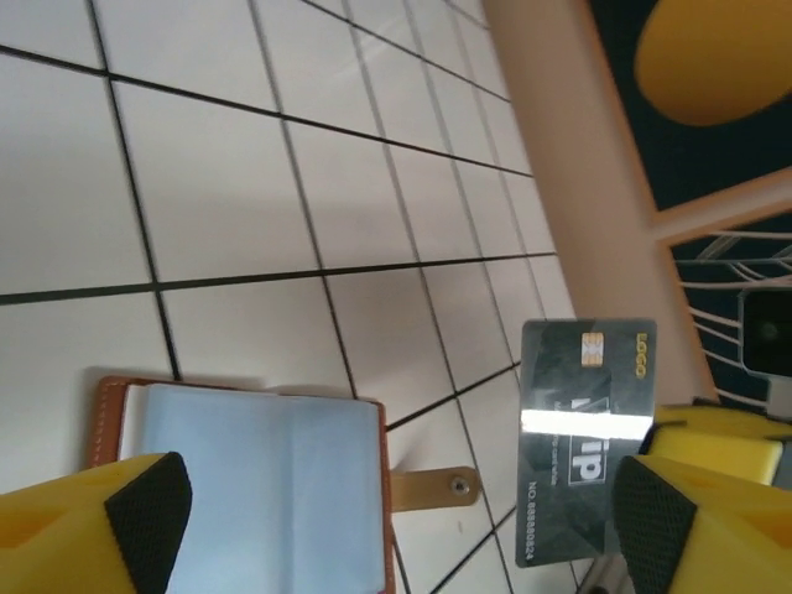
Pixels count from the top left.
Q1. With the camera's leftward direction counted as positive, is the sideways correction the gripper needs to line up with the grey VIP credit card at x=587, y=401 positive or negative?
A1. Negative

Q2. With x growing to the right, is centre_x minus the grey VIP credit card at x=587, y=401's x greater than zero?
A2. No

